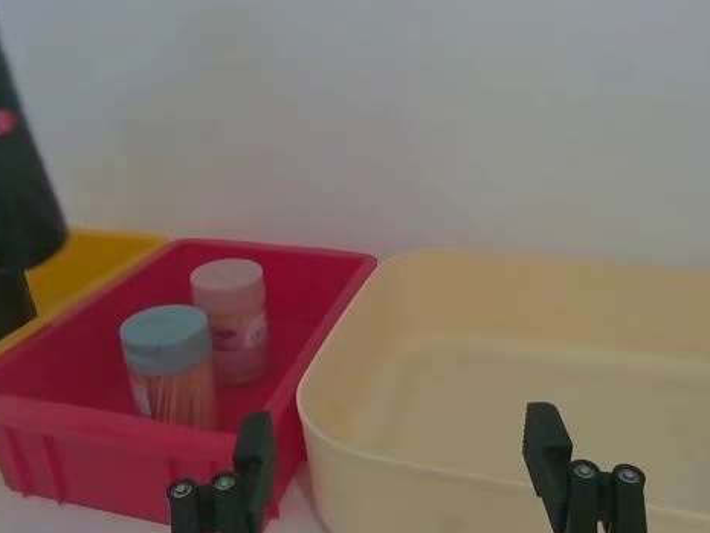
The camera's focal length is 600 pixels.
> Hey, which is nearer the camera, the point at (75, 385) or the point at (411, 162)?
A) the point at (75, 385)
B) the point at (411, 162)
A) the point at (75, 385)
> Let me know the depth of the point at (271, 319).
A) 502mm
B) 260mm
A) 502mm
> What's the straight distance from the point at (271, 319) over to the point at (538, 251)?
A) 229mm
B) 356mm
A) 229mm
